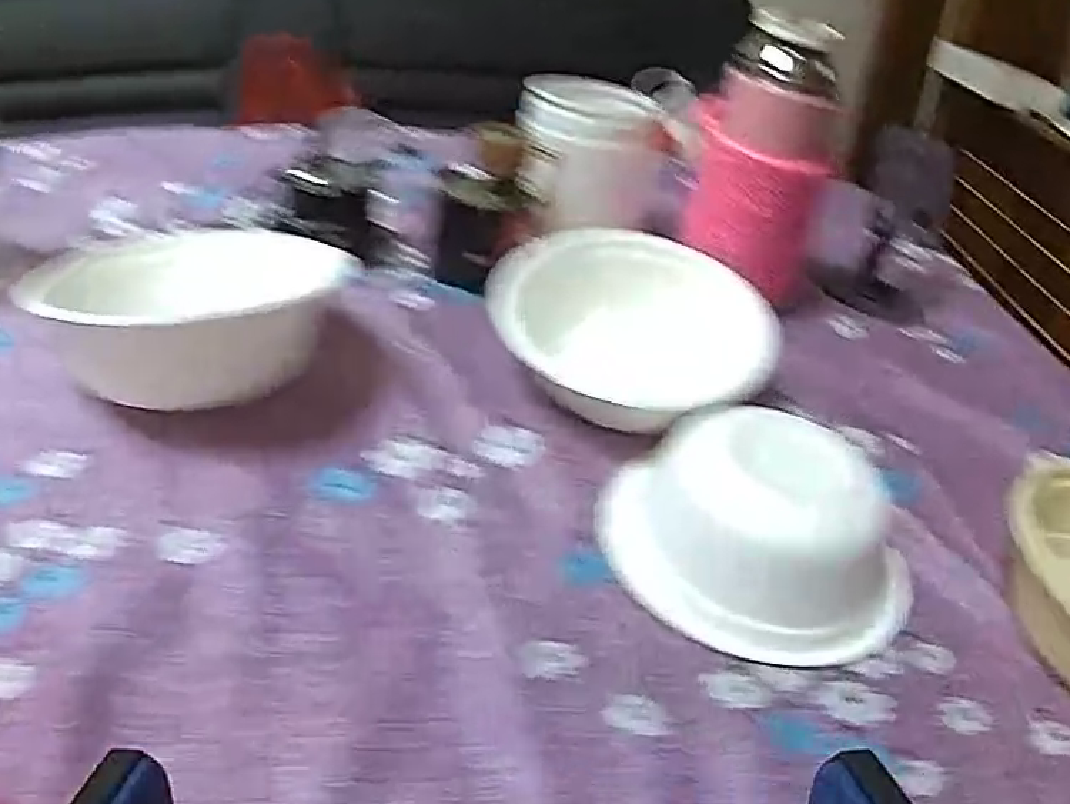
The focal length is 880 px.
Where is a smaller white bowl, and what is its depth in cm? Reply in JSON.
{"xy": [751, 534], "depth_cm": 30.5}
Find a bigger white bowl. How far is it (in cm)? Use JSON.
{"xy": [140, 340], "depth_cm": 31.4}
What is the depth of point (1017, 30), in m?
1.194
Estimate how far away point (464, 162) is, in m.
0.656
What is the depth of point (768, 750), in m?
0.277
